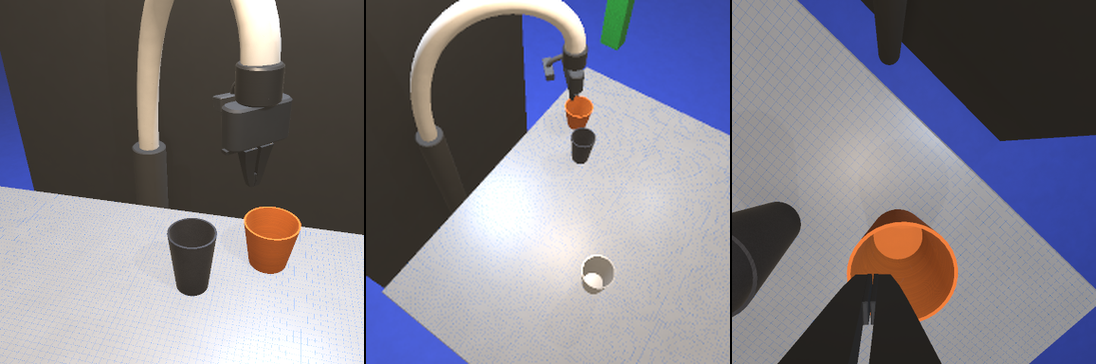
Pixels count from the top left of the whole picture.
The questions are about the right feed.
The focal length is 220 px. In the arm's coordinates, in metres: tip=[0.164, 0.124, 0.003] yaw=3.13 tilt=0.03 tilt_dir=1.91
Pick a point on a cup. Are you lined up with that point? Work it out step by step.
Cup: at (908, 260)
Spot straight below the gripper: (879, 226)
Offset right in the picture ≈ 0.030 m
Offset up in the picture ≈ -0.062 m
Picture right, in the arm's axes = (cos(yaw), sin(yaw)) = (cos(3.13), sin(3.13)) = (-1.000, 0.012)
Picture up, in the arm's axes = (-sin(yaw), cos(yaw)) = (-0.012, -1.000)
Move = offset right * picture right + offset up * picture up = 0.030 * (-1.000, 0.012) + (-0.062) * (-0.012, -1.000) = (-0.029, 0.062) m
Target = tip + move = (0.164, 0.124) + (-0.029, 0.062) = (0.135, 0.186) m
Length of the move = sqrt((-0.029)^2 + 0.062^2) = 0.068 m
Lined up (within 0.02 m)? 0.068 >= 0.02, so no
